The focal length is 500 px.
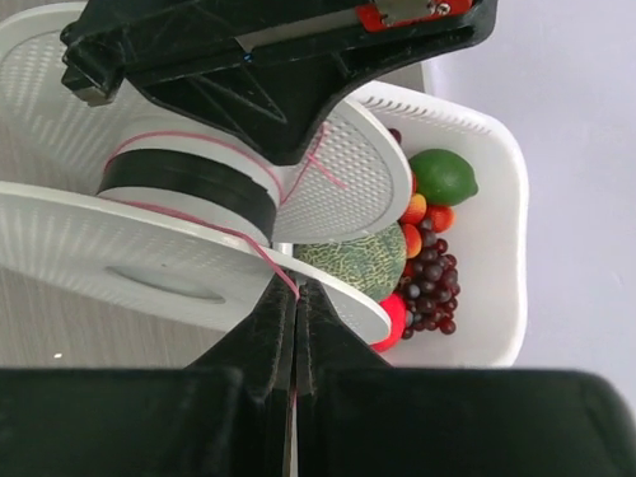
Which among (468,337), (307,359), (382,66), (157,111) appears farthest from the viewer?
(468,337)

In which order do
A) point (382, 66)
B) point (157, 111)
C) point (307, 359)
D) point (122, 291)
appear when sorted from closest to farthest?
point (307, 359), point (382, 66), point (157, 111), point (122, 291)

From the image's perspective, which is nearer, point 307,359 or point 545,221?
point 307,359

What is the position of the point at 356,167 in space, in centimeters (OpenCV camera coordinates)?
(1.6, -2.9, 20.6)

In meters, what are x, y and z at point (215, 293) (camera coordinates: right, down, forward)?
(-0.042, 0.022, 0.204)

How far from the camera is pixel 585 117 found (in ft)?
1.89

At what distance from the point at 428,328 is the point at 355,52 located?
54.6 centimetres

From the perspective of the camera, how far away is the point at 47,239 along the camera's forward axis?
18.1cm

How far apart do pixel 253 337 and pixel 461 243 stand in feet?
1.86

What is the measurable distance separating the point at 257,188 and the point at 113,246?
0.213 feet

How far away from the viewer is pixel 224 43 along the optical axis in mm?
105

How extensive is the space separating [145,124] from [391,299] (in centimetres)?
39.5

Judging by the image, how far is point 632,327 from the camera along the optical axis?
575mm

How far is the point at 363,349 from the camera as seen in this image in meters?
0.09

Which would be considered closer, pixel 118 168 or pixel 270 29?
pixel 270 29

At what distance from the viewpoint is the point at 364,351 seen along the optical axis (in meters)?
0.09

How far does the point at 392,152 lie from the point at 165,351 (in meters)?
0.36

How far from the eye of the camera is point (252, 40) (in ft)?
0.33

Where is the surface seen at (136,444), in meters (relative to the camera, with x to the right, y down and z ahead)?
(-0.011, 0.013, 0.031)

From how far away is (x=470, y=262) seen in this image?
0.62 metres

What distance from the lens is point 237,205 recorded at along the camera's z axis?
203 mm

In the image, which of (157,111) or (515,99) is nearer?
(157,111)

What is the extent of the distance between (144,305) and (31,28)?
0.484ft
